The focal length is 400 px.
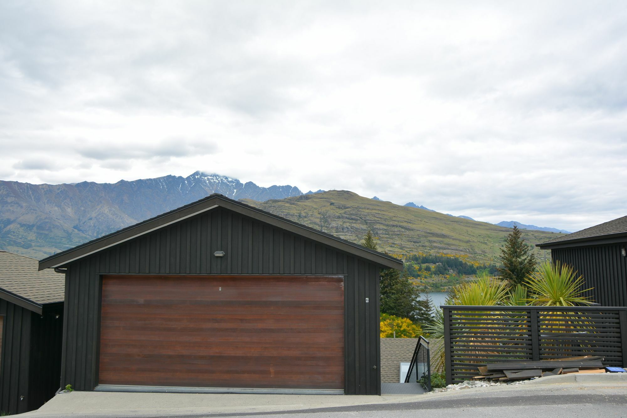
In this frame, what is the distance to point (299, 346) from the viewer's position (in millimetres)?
8258

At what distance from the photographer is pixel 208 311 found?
8.49 meters

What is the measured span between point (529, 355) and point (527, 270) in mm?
32169

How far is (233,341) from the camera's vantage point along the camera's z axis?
838 cm

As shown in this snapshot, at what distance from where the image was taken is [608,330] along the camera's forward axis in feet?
24.6

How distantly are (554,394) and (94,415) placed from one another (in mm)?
7657

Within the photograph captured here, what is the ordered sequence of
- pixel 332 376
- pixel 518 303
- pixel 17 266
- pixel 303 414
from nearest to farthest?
pixel 303 414 < pixel 332 376 < pixel 518 303 < pixel 17 266

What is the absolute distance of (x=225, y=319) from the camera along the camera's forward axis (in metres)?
8.45

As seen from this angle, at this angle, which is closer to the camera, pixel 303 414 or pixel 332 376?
pixel 303 414

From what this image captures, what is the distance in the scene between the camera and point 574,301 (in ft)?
32.4

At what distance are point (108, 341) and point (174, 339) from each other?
4.72 feet

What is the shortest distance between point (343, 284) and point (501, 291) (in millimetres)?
3834

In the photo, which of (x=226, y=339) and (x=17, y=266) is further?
(x=17, y=266)

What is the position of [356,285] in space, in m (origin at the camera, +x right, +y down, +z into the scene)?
(0.87, 1.57, 8.17)

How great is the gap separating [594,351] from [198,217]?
8169 millimetres

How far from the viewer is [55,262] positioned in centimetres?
828

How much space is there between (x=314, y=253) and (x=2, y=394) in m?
8.19

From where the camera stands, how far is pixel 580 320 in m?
7.71

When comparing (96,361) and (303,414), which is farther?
(96,361)

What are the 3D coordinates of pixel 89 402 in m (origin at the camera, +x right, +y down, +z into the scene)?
(-4.27, 3.69, 7.65)

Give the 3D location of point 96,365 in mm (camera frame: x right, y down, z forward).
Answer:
(-4549, 3283, 8391)

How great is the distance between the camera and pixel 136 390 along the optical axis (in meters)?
8.36

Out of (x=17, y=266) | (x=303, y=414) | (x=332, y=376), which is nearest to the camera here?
(x=303, y=414)
